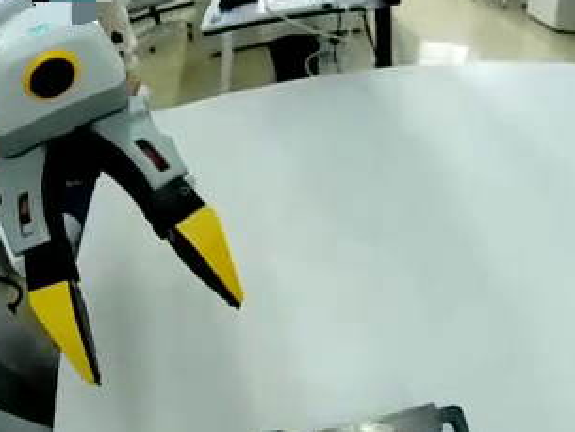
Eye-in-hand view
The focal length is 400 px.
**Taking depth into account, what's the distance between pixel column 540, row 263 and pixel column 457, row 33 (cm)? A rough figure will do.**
278 cm.

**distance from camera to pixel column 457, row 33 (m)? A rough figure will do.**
2.51 m.

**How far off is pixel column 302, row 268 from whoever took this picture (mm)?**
352 mm.

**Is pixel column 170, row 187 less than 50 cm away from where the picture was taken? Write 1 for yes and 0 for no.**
1

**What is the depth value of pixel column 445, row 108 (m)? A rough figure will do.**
0.51 m.

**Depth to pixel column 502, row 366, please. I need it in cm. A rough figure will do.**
26 cm.

